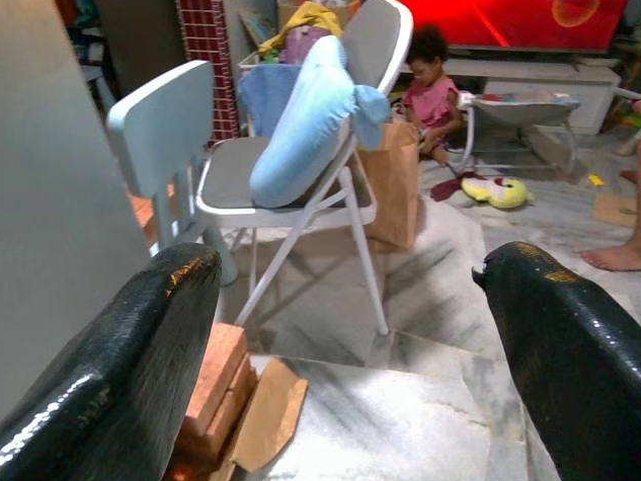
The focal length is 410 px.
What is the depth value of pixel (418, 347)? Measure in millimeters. 1032 mm.
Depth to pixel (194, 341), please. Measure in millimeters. 86 mm.
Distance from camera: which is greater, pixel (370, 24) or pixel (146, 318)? Pixel (370, 24).
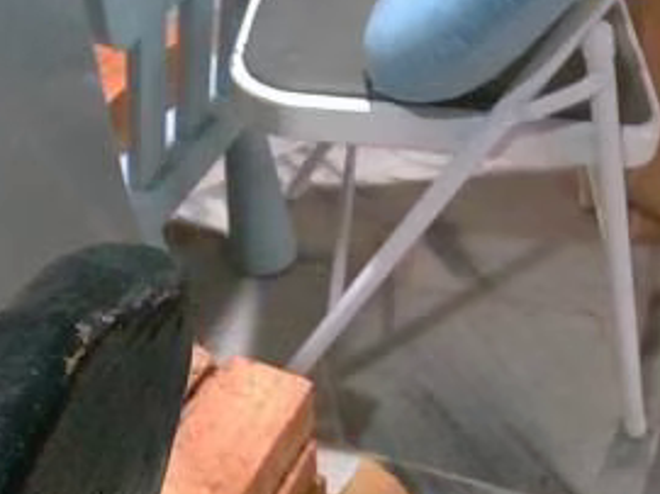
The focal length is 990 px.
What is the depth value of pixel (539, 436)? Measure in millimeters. 1048 mm.
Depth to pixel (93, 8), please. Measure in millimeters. 752 mm.
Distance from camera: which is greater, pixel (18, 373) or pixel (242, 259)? Pixel (242, 259).
